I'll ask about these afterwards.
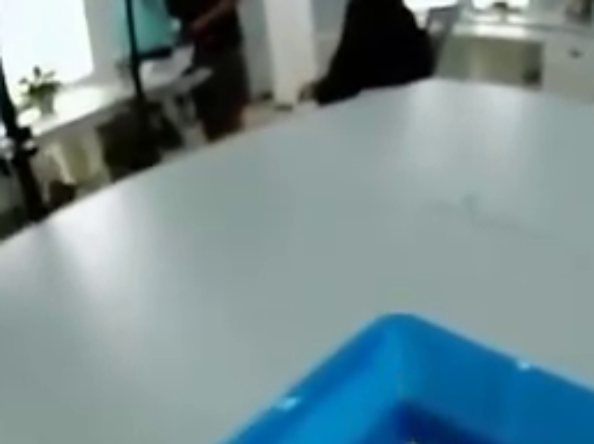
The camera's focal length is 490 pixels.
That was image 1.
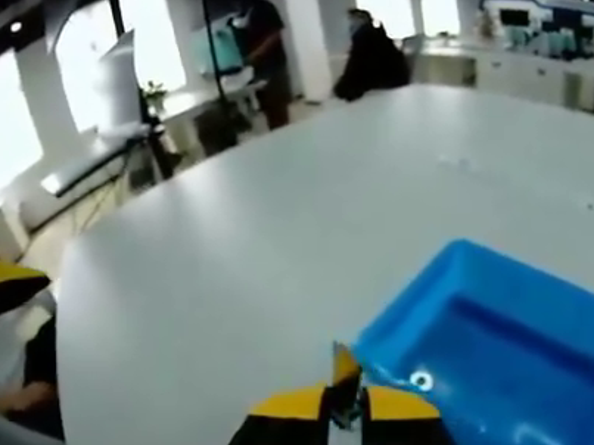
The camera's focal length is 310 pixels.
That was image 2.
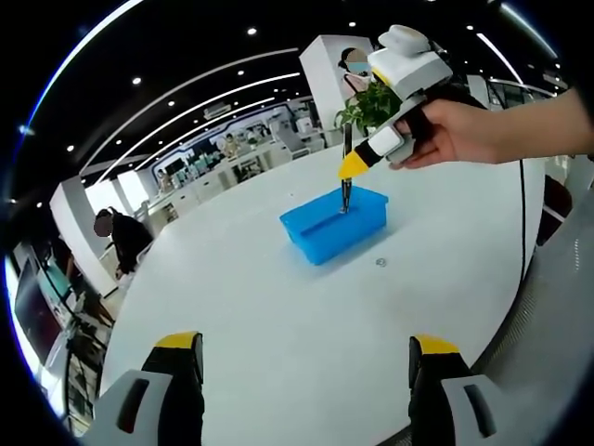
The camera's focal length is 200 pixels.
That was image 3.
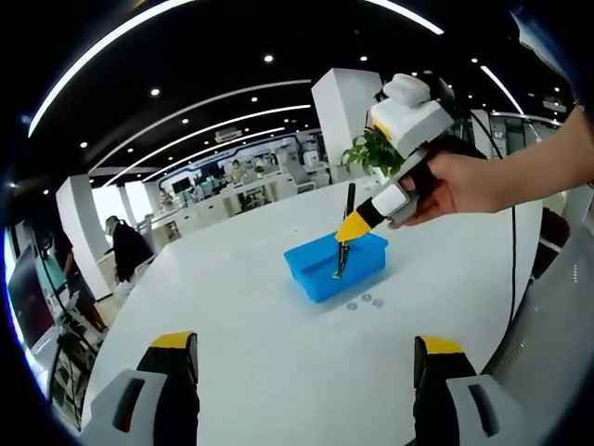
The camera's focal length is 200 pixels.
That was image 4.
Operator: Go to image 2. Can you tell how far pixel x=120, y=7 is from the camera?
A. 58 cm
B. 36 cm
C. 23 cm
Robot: A.
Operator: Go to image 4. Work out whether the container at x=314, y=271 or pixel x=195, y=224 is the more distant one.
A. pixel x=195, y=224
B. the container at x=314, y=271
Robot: A.
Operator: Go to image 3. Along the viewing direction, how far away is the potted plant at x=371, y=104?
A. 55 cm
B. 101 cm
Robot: A.
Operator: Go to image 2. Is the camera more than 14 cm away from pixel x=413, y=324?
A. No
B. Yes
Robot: B.
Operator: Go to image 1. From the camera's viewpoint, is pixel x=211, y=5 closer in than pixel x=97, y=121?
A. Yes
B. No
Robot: B.
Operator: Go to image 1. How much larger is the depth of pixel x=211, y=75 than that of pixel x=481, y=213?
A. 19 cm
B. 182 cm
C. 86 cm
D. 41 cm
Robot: B.
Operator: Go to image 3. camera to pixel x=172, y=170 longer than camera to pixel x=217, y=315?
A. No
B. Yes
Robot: B.
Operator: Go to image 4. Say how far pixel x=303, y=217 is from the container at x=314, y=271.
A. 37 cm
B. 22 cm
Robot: A.
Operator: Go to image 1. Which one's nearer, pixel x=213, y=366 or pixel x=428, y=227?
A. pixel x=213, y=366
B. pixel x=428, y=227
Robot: A.
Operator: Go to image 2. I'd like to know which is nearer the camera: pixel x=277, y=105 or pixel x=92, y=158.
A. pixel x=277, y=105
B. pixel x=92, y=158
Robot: B.
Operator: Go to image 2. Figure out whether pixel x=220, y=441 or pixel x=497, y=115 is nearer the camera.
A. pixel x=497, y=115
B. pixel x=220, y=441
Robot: B.
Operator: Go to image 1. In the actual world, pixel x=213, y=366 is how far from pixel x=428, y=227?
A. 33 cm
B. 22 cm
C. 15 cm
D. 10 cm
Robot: B.
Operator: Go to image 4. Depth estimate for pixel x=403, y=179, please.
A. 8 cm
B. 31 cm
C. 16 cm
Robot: C.
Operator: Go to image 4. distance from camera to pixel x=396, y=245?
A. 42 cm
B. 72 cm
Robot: A.
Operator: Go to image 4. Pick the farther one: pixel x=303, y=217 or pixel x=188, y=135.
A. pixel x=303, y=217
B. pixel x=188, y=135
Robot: B.
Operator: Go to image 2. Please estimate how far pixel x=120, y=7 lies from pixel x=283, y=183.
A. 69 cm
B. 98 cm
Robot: A.
